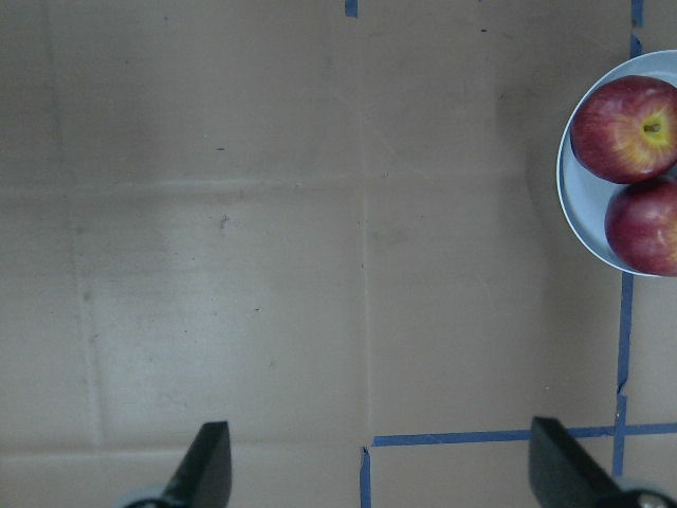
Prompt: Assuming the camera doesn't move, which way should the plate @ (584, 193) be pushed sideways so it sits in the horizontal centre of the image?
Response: left

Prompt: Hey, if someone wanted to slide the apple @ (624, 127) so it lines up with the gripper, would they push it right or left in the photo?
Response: left

